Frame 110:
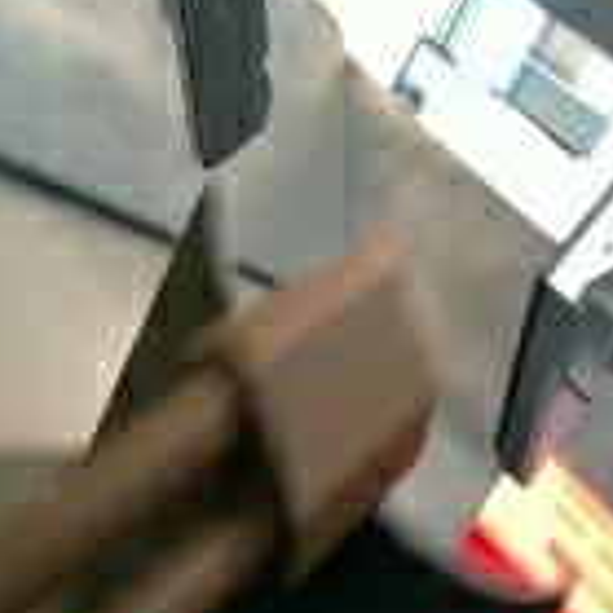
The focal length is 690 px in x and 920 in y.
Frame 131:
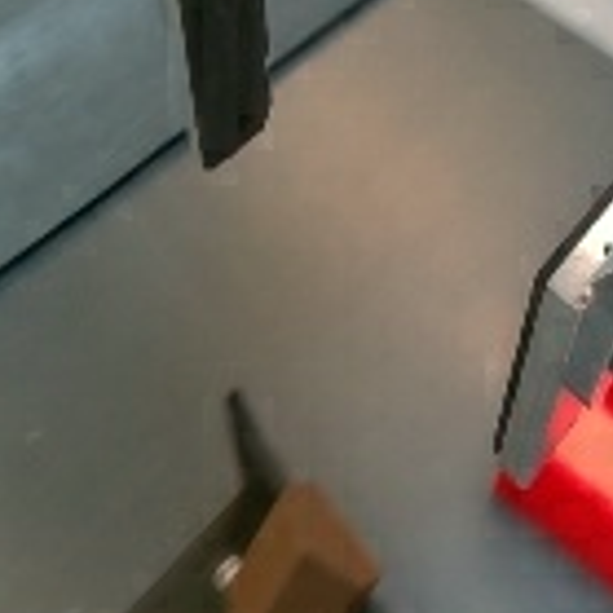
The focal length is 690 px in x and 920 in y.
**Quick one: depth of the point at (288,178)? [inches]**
16

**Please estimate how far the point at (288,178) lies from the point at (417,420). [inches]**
5

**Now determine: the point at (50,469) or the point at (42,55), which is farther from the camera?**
point at (42,55)

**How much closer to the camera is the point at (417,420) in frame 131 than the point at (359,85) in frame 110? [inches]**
13

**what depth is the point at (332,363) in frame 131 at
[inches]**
14

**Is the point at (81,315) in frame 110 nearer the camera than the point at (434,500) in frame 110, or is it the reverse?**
point at (81,315) in frame 110

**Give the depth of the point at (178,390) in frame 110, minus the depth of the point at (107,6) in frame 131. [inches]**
-11

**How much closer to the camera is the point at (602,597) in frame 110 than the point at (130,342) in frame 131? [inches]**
5

